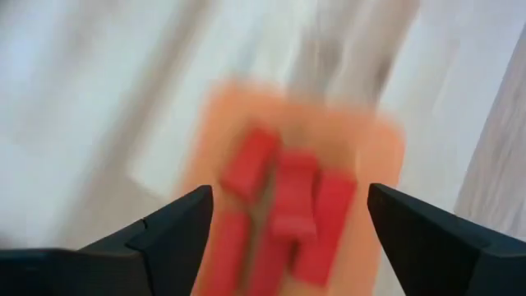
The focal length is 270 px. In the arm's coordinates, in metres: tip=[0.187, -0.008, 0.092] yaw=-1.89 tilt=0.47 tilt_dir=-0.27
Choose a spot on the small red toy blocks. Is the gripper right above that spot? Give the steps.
Small red toy blocks: pixel (294, 207)
Spot straight below the gripper: (283, 191)
Gap right in the picture ≈ 0.007 m
Gap up in the picture ≈ -0.011 m
Picture right, in the arm's axes = (cos(yaw), sin(yaw)) = (cos(-1.89), sin(-1.89)) = (-0.314, -0.949)
Picture up, in the arm's axes = (-sin(yaw), cos(yaw)) = (0.949, -0.314)
Move = gap right * picture right + gap up * picture up = 0.007 * (-0.314, -0.949) + (-0.011) * (0.949, -0.314) = (-0.013, -0.003) m
New position = tip + move = (0.187, -0.008) + (-0.013, -0.003) = (0.174, -0.011) m
Length of the move = sqrt((-0.013)^2 + (-0.003)^2) = 0.013 m
Lined up (within 0.02 m)? 0.013 < 0.02, so yes
